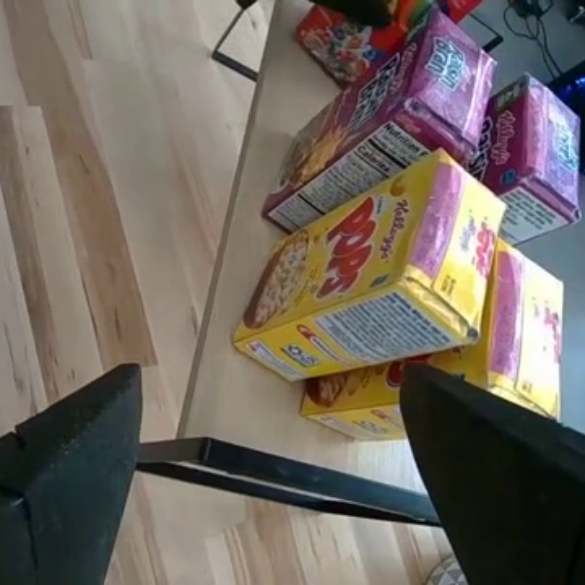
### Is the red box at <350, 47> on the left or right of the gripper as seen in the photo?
right

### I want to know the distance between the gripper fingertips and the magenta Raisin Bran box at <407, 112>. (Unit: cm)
approx. 16.1 cm

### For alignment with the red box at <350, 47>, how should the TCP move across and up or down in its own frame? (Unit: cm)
7.4 cm to the right, then 8.7 cm up

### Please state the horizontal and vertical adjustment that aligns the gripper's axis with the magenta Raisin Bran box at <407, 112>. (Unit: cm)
6.4 cm to the right, then 4.9 cm up

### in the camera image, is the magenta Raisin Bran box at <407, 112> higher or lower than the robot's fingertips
higher

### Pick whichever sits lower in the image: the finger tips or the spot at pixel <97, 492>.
the spot at pixel <97, 492>

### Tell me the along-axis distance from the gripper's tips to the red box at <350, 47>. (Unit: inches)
approx. 12.3 in

